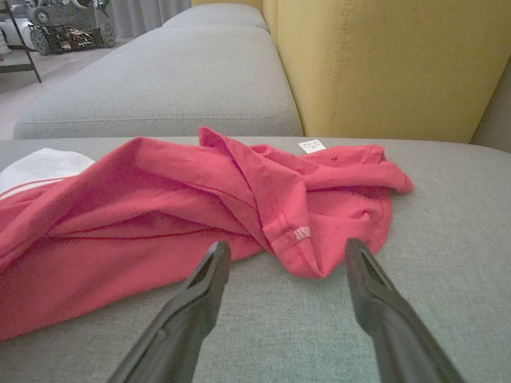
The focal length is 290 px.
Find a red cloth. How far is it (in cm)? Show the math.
Location: (103, 235)
Endpoints: (135, 139), (164, 285)
Apparent size = sqrt((164 - 135)^2 + (285 - 139)^2) = 149 px
Actual size ≈ 8.6 cm
Distance from the camera = focal length * actual size / apparent size = 290 * 8.6 / 149 = 16.7 cm
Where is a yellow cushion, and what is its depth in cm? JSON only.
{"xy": [395, 58], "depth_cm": 42.5}
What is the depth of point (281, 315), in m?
0.170
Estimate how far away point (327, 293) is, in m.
0.182
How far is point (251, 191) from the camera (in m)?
0.185
